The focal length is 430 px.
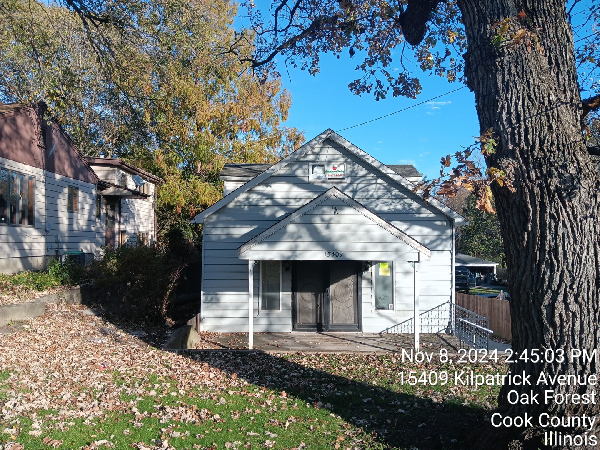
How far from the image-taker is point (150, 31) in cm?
1091

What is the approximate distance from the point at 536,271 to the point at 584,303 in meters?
0.50

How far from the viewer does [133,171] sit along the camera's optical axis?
22031 mm

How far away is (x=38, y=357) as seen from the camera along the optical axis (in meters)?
7.20

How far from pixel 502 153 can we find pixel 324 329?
8737mm

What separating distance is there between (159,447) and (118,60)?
31.6 ft

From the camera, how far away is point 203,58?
19.4 meters

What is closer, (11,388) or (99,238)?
(11,388)

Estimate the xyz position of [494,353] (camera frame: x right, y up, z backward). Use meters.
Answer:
(4.12, -2.71, -9.08)

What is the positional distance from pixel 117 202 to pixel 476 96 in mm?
19405

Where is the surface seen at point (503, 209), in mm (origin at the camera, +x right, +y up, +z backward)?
(2140, 165, -4516)

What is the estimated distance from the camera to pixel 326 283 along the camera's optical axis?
12.3 m

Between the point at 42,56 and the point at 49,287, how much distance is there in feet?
19.9

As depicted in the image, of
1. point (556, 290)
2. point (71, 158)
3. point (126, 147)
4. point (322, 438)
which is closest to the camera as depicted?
point (556, 290)

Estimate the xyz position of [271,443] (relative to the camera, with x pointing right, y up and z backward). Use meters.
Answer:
(-0.34, -2.56, -5.00)

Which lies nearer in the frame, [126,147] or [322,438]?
[322,438]

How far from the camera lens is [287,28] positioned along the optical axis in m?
8.78

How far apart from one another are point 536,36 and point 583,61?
3300 mm

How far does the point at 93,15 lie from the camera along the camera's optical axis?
32.0ft

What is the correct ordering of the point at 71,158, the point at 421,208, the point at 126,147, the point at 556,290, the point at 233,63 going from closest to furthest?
the point at 556,290, the point at 421,208, the point at 71,158, the point at 233,63, the point at 126,147

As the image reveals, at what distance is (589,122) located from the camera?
5441 mm

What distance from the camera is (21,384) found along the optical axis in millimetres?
5898

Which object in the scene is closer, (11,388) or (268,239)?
(11,388)
